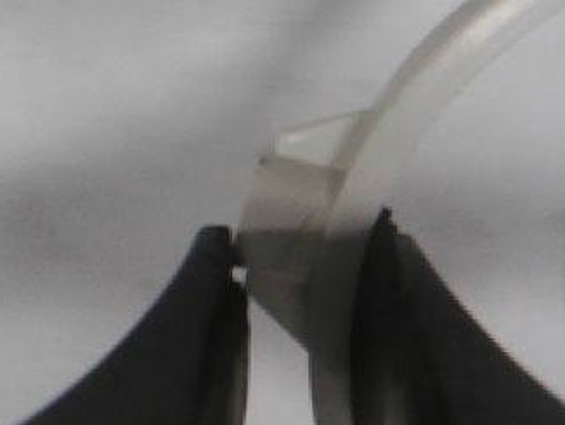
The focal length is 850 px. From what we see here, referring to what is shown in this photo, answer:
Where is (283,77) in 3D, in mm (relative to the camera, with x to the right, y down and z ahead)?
(0, -28, 177)

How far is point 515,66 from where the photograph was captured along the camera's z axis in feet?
0.598

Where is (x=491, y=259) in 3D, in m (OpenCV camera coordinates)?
(0.047, 0.010, 0.195)

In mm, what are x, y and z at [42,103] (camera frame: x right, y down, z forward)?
(-48, -22, 172)

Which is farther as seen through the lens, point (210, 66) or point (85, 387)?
point (210, 66)

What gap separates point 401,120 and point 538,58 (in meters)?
0.078

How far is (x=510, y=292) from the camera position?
0.198 metres

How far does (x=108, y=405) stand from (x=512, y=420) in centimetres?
3.6

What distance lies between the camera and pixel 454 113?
0.603 ft

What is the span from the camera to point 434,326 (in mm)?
95

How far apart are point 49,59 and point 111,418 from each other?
4.28 inches

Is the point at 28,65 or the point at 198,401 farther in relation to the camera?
the point at 28,65

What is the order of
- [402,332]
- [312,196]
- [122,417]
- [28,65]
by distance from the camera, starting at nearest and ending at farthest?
[122,417]
[402,332]
[312,196]
[28,65]

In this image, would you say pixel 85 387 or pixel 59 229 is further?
pixel 59 229

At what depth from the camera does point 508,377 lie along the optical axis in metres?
0.086

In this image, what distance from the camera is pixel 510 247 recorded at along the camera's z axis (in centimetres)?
19.4

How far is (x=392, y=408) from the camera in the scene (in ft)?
0.340

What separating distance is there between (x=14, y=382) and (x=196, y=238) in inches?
3.32

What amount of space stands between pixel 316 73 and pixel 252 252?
0.206 ft

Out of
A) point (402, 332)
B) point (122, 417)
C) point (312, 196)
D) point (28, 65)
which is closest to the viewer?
point (122, 417)

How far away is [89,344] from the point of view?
0.616 ft

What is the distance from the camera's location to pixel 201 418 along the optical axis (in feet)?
0.261
